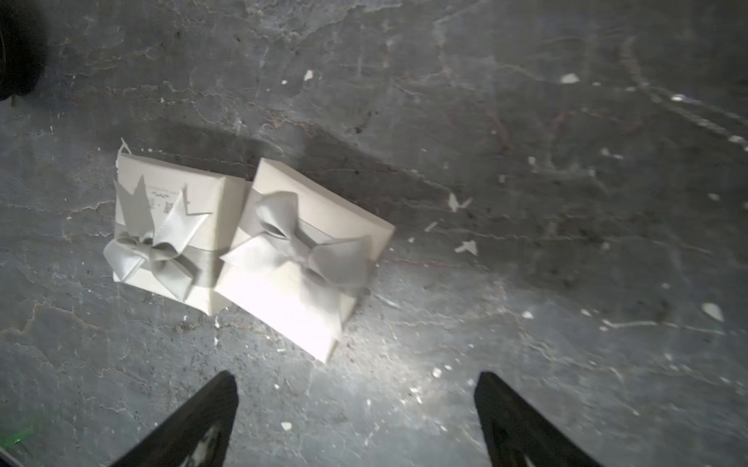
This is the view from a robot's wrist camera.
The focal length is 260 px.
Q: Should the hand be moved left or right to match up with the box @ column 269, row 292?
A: The side of the gripper that the box @ column 269, row 292 is on is the left.
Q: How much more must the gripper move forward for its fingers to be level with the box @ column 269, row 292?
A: Along where the gripper points, the separation between its tips and the box @ column 269, row 292 is 43 millimeters.
